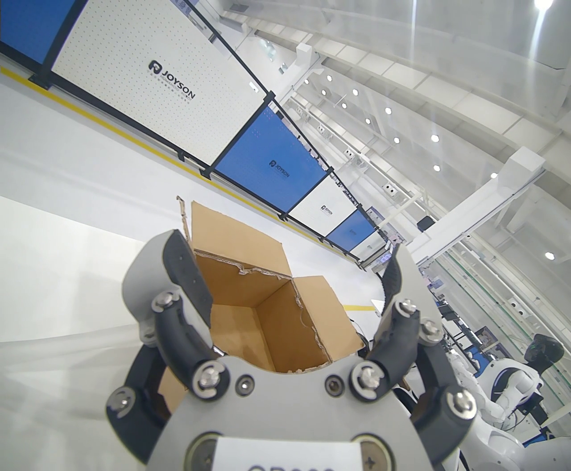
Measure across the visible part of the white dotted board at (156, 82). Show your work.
Actual size ≈ 92.9 cm
Edges: (134, 119), (192, 23)
Apparent size = √((192 − 134)² + (119 − 23)²) = 112 px
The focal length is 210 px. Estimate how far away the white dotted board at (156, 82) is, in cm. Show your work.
Distance from the camera = focal length × actual size / apparent size = 210 × 92.9 / 112 = 174.2 cm
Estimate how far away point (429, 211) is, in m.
7.393
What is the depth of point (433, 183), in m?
7.656
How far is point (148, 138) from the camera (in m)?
2.077
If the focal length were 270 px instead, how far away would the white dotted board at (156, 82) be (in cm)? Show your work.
Distance from the camera = focal length × actual size / apparent size = 270 × 92.9 / 112 = 224.0 cm
